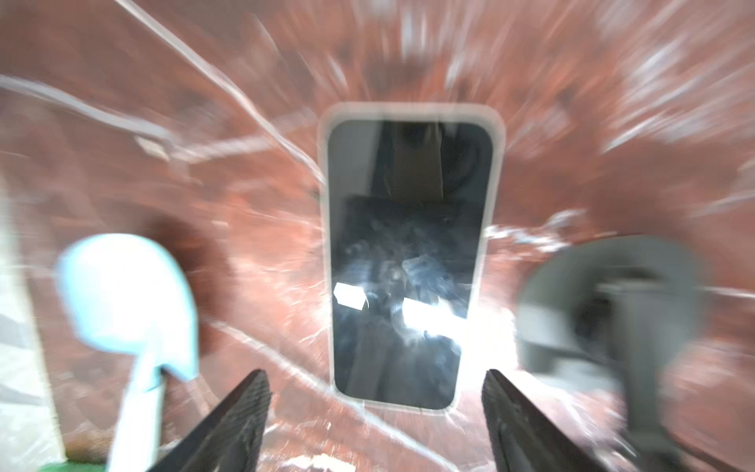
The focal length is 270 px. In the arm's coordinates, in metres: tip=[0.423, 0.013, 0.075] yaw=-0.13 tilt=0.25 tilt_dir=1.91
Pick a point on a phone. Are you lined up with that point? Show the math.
Phone: pixel (407, 262)
Spot straight below the gripper: (384, 312)
Error right in the image ~ 0.012 m
Error up in the image ~ 0.028 m
Image right, in the arm's axes = (cos(yaw), sin(yaw)) = (cos(-0.13), sin(-0.13)) = (0.992, -0.130)
Image up, in the arm's axes = (-sin(yaw), cos(yaw)) = (0.130, 0.992)
Move = error right * image right + error up * image up = 0.012 * (0.992, -0.130) + 0.028 * (0.130, 0.992) = (0.016, 0.026) m
New position = tip + move = (0.423, 0.013) + (0.016, 0.026) = (0.439, 0.039) m
Distance to move = sqrt(0.016**2 + 0.026**2) = 0.031 m
Lined up (within 0.02 m)? 0.031 >= 0.02, so no
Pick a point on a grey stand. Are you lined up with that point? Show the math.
Grey stand: pixel (604, 301)
Spot straight below the gripper: (384, 312)
Error right in the image ~ 0.104 m
Error up in the image ~ 0.013 m
Image right, in the arm's axes = (cos(yaw), sin(yaw)) = (cos(-0.13), sin(-0.13)) = (0.992, -0.130)
Image up, in the arm's axes = (-sin(yaw), cos(yaw)) = (0.130, 0.992)
Move = error right * image right + error up * image up = 0.104 * (0.992, -0.130) + 0.013 * (0.130, 0.992) = (0.105, -0.001) m
New position = tip + move = (0.423, 0.013) + (0.105, -0.001) = (0.528, 0.012) m
Distance to move = sqrt(0.105**2 + (-0.001)**2) = 0.105 m
Lined up (within 0.02 m)? 0.105 >= 0.02, so no
